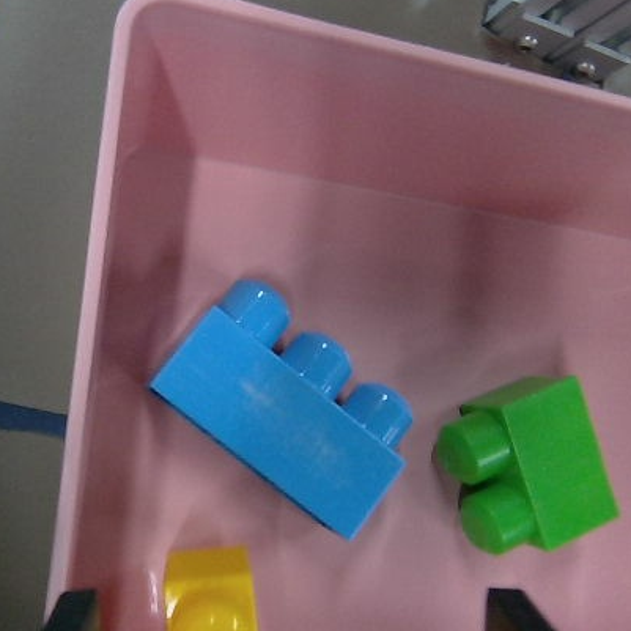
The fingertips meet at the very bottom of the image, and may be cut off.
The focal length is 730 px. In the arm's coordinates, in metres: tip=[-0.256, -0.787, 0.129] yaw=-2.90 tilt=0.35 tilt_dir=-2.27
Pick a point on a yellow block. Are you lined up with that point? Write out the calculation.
Yellow block: pixel (210, 581)
Going straight down, the gripper lands at: (179, 521)
Gap right in the image ≈ 0.003 m
Gap up in the image ≈ -0.015 m
Image right, in the arm's axes = (cos(yaw), sin(yaw)) = (cos(-2.90), sin(-2.90)) = (-0.971, -0.239)
Image up, in the arm's axes = (-sin(yaw), cos(yaw)) = (0.239, -0.971)
Move = gap right · image right + gap up · image up = 0.003 · (-0.971, -0.239) + (-0.015) · (0.239, -0.971) = (-0.006, 0.014) m
Target = tip + move = (-0.256, -0.787) + (-0.006, 0.014) = (-0.262, -0.773) m
Length of the move = √((-0.006)² + 0.014²) = 0.015 m
Lined up (within 0.02 m)? 0.015 < 0.02, so yes
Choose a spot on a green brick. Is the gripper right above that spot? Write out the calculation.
Green brick: pixel (524, 455)
Going straight down, the gripper lands at: (179, 521)
Gap right in the image ≈ 0.132 m
Gap up in the image ≈ 0.023 m
Image right, in the arm's axes = (cos(yaw), sin(yaw)) = (cos(-2.90), sin(-2.90)) = (-0.971, -0.239)
Image up, in the arm's axes = (-sin(yaw), cos(yaw)) = (0.239, -0.971)
Move = gap right · image right + gap up · image up = 0.132 · (-0.971, -0.239) + 0.023 · (0.239, -0.971) = (-0.123, -0.054) m
Target = tip + move = (-0.256, -0.787) + (-0.123, -0.054) = (-0.379, -0.841) m
Length of the move = √((-0.123)² + (-0.054)²) = 0.134 m
Lined up (within 0.02 m)? 0.134 ≥ 0.02, so no
